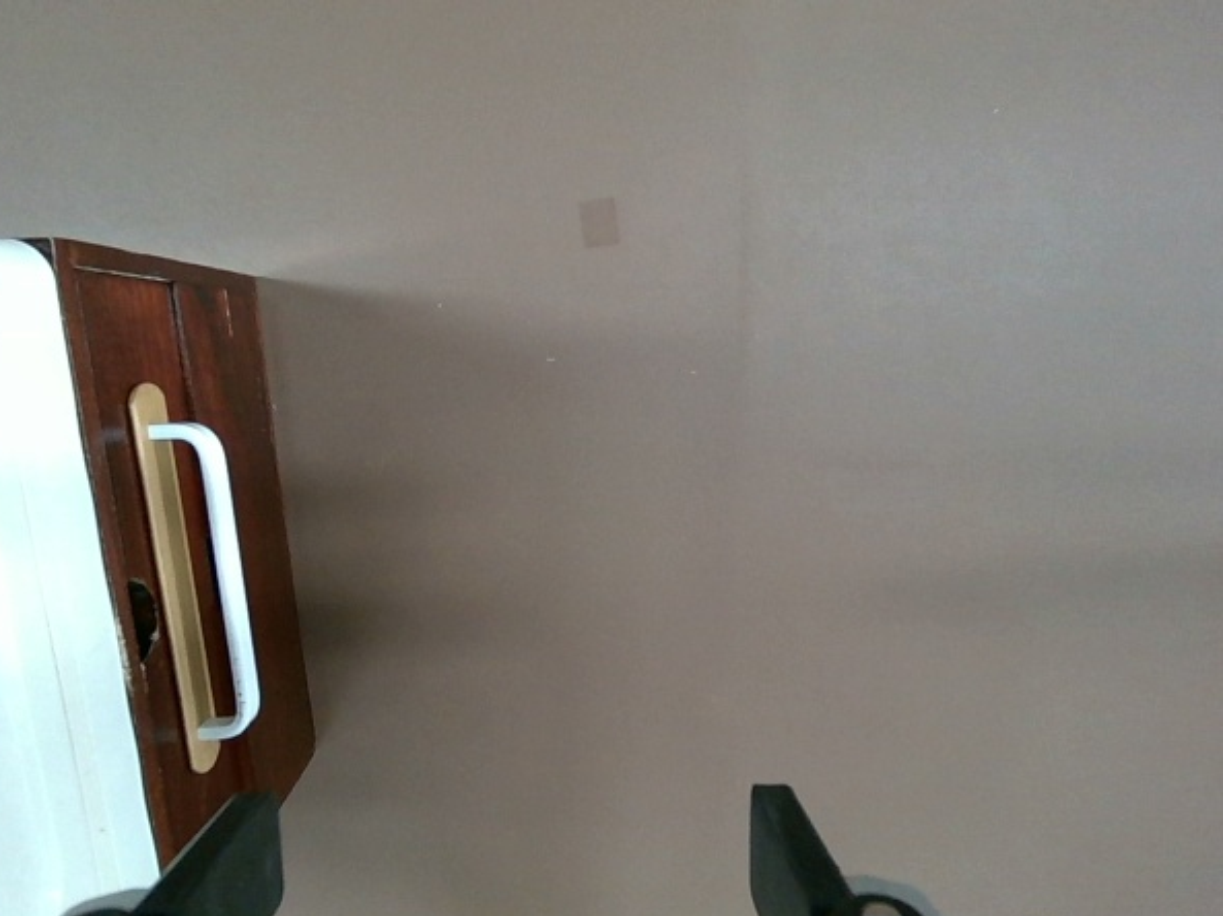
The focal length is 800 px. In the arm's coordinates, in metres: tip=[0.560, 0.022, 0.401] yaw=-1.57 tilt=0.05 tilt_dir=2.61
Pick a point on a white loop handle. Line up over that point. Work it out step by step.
White loop handle: at (194, 434)
Spot straight below the gripper: (560, 465)
Error right in the image ≈ -0.177 m
Error up in the image ≈ 0.041 m
Image right, in the arm's axes = (cos(yaw), sin(yaw)) = (cos(-1.57), sin(-1.57)) = (0.001, -1.000)
Image up, in the arm's axes = (-sin(yaw), cos(yaw)) = (1.000, 0.001)
Move = error right * image right + error up * image up = -0.177 * (0.001, -1.000) + 0.041 * (1.000, 0.001) = (0.041, 0.177) m
Target = tip + move = (0.560, 0.022) + (0.041, 0.177) = (0.601, 0.199) m
Length of the move = sqrt(0.041^2 + 0.177^2) = 0.182 m
Lined up before the move (within 0.02 m)? 0.182 >= 0.02, so no
